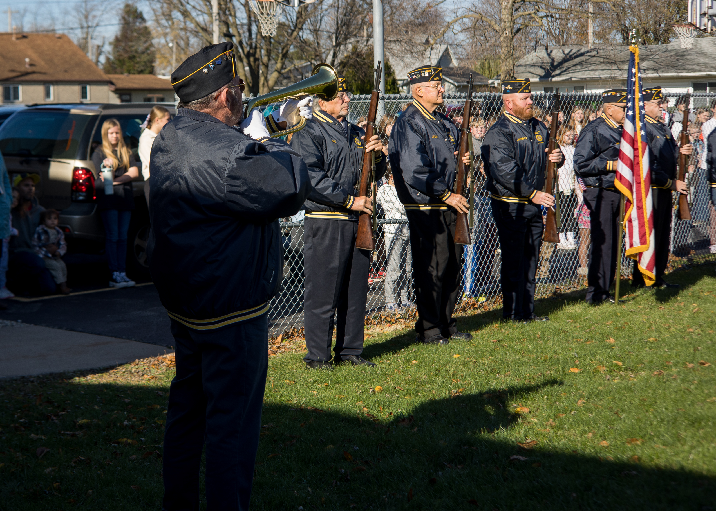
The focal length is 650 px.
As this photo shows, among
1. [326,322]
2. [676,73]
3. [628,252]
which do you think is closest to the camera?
[326,322]

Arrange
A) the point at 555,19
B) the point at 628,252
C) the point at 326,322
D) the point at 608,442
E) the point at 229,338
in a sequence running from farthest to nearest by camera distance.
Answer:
1. the point at 555,19
2. the point at 628,252
3. the point at 326,322
4. the point at 608,442
5. the point at 229,338

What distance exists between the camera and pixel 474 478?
346 centimetres

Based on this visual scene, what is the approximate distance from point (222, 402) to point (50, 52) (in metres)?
61.1

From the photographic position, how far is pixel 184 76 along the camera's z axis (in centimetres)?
283

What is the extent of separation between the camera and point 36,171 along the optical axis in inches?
362

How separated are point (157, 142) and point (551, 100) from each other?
285 inches

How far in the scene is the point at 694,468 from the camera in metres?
3.29

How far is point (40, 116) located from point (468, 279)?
21.8ft

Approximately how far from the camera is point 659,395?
434 centimetres

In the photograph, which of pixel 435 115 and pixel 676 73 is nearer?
pixel 435 115

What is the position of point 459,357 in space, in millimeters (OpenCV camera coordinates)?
(873, 884, 5621)

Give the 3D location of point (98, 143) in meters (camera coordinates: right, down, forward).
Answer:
(-3.61, -1.56, 9.09)

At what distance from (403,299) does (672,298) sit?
311 cm

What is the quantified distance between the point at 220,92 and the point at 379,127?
4611 millimetres

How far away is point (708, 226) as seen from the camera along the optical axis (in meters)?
11.3

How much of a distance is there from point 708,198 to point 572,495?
9.84 metres

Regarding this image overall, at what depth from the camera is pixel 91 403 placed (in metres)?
4.84

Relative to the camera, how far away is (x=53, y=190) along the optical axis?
9039mm

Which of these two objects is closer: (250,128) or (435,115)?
(250,128)

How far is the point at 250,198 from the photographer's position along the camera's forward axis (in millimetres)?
2652

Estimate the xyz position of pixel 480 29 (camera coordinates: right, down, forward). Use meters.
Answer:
(4.71, -8.72, 25.19)

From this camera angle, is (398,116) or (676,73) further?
(676,73)
